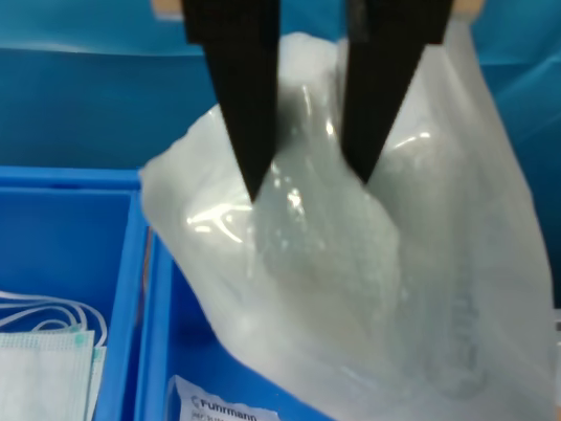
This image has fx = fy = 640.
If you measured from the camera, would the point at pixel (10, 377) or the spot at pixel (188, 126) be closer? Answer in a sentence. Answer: The point at pixel (10, 377) is closer to the camera.
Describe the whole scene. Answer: Two dark gripper fingers reach down from the top and hold a translucent white packet. Below it are blue bins, one with pale face masks with white ear loops at the left and another with a printed packet in it. A blue-teal sheet or surface fills the background.
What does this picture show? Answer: A gripper with two dark fingers is holding a shiny, whitish plastic packet above blue bins.
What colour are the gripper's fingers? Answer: Black
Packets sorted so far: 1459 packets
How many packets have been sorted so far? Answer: So far, 1459 packets have been sorted.
